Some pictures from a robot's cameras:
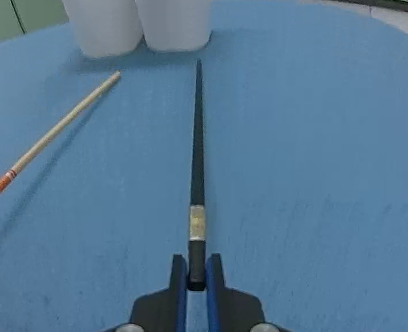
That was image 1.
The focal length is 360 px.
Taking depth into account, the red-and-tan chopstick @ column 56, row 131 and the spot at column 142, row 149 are 7.6 cm apart.
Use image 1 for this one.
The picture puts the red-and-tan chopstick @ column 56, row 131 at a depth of 25.7 cm.
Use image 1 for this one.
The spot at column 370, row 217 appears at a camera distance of 17.8 cm.
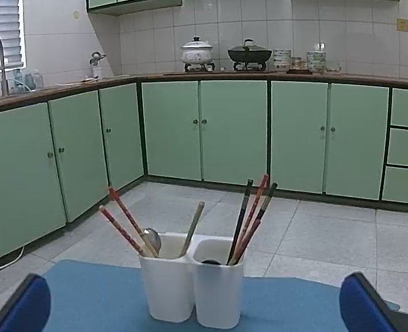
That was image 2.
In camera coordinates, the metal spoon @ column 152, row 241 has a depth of 52.1 cm.
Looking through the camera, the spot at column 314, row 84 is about 196.8 cm away.
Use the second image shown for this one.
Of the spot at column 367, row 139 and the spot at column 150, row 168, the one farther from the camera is the spot at column 150, row 168.
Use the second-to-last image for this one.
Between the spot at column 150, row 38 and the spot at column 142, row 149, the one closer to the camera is the spot at column 142, row 149.
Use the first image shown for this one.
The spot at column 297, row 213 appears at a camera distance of 18.6 cm.
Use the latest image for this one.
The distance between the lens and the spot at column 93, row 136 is 206.5 cm.
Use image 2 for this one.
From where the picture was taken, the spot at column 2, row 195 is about 149.6 cm away.
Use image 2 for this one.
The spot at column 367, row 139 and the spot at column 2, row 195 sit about 200.0 cm from each other.
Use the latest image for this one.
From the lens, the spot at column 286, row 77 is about 202.9 cm away.
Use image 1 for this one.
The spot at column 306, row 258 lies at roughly 16.7 cm from the camera.
